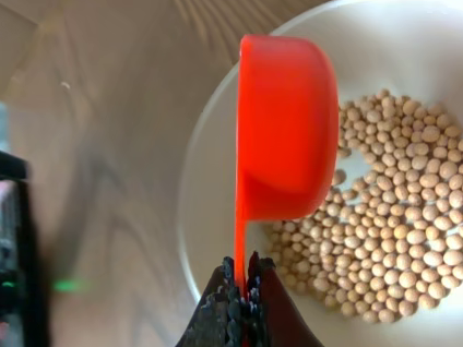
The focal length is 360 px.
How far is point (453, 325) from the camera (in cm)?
14.5
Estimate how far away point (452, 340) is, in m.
0.138
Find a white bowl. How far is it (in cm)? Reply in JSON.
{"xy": [426, 43], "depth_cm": 17.5}
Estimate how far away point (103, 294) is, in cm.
38.8
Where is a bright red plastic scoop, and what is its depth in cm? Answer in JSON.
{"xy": [287, 91], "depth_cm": 9.9}
